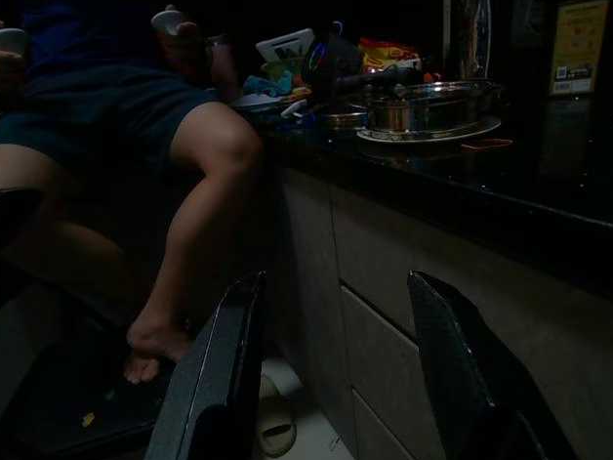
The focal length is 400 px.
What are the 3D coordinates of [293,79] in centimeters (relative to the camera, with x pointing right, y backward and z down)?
(-4.3, -126.5, -48.3)

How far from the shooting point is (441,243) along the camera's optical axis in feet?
1.338

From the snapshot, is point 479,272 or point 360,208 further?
point 360,208

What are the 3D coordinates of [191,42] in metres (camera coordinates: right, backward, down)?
(-0.264, -0.903, -0.431)

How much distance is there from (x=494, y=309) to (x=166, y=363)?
0.706 meters

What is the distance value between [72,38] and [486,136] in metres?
0.864

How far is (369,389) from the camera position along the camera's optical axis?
702mm

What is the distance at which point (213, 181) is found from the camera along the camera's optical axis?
742 mm

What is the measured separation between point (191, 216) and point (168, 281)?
0.147 meters

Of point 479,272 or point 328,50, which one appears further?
point 328,50

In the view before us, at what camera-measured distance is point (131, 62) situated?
0.894 meters

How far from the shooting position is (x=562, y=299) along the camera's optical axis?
29.7cm

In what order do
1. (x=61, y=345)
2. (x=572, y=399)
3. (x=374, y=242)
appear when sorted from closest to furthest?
(x=572, y=399), (x=374, y=242), (x=61, y=345)

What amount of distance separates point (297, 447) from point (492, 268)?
899mm

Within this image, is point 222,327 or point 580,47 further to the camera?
point 580,47

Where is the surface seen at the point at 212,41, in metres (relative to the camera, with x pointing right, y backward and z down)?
(-0.295, -1.230, -0.590)

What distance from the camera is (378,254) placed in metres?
0.536

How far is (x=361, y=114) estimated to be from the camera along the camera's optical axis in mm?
724

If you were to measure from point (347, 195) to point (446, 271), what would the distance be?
0.645 feet

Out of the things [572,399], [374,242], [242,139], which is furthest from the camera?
[242,139]

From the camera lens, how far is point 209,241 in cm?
76.8

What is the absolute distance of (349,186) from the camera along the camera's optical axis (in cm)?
50.9
